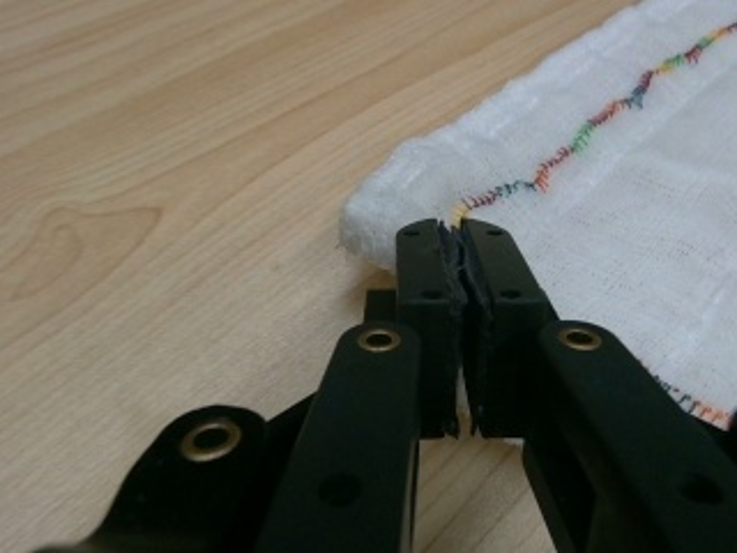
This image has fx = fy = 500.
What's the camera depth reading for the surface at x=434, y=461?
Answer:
11 cm
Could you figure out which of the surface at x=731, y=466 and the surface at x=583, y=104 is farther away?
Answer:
The surface at x=583, y=104
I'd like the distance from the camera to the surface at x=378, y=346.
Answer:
8 cm
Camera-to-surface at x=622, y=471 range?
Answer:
5 cm
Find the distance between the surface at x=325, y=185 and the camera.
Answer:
14 cm
